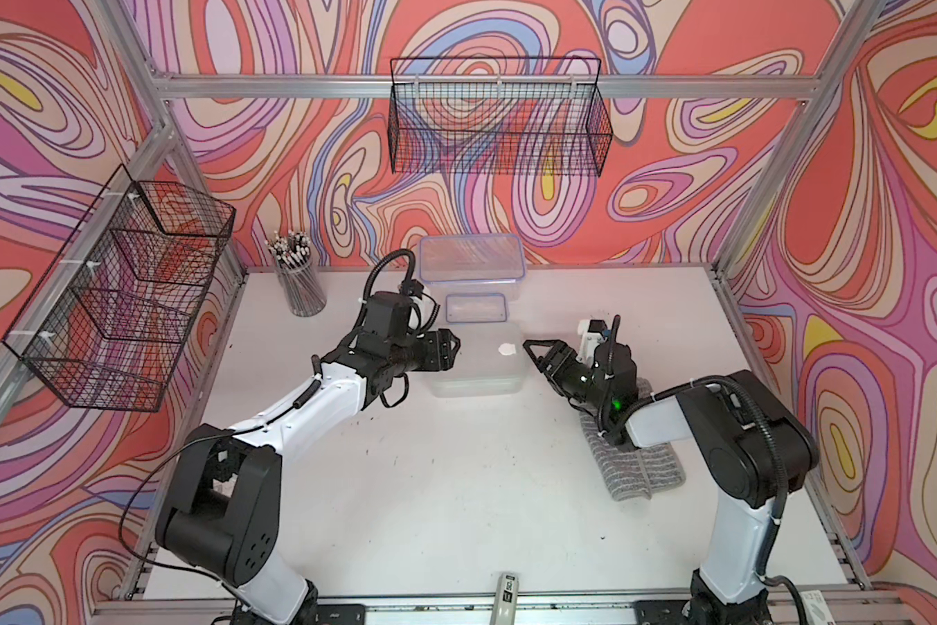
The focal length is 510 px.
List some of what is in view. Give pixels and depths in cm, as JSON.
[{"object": "large clear box blue lid", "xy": [447, 263], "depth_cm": 124.9}, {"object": "mesh pen cup", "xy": [305, 294], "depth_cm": 109.3}]
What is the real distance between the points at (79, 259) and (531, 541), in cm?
80.2
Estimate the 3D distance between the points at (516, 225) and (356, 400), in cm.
69.5
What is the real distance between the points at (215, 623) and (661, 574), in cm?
68.2
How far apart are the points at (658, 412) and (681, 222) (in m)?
0.657
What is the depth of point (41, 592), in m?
0.673
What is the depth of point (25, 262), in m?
0.654
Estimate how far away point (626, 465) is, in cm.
90.1
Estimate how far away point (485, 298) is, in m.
1.096
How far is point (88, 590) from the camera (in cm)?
76.1
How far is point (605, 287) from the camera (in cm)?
118.9
